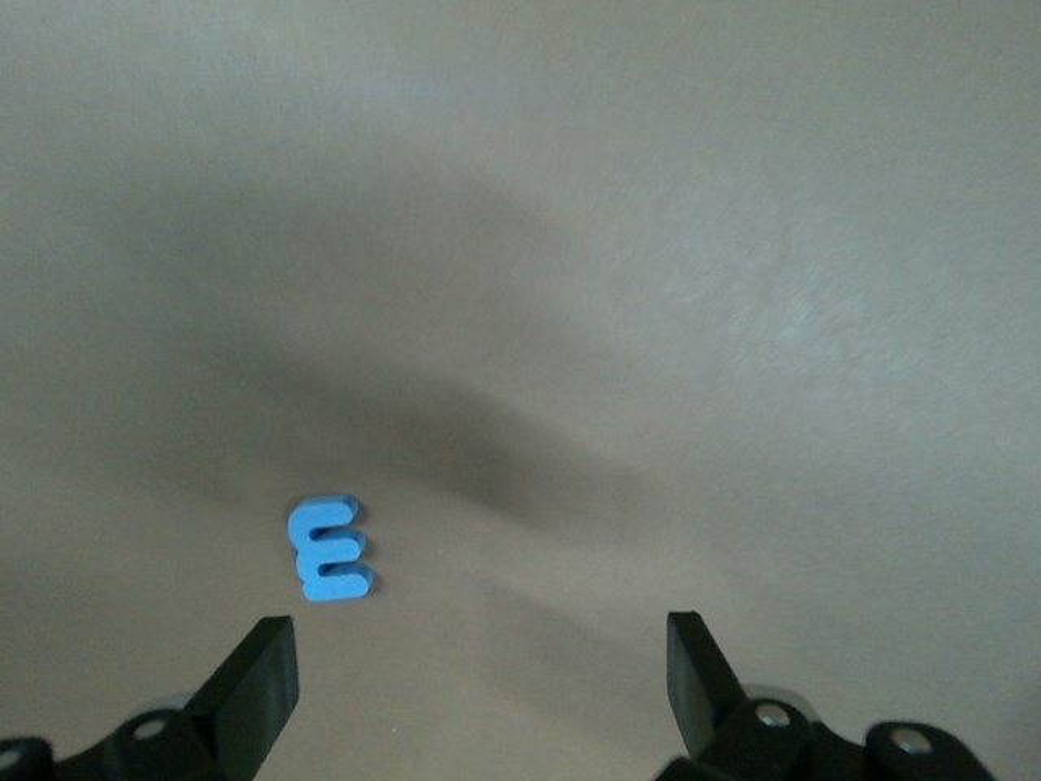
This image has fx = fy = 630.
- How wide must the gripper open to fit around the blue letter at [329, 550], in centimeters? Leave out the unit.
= 2.5
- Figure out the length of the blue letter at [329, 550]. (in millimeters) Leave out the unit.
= 38
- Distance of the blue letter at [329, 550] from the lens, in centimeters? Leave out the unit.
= 22.0
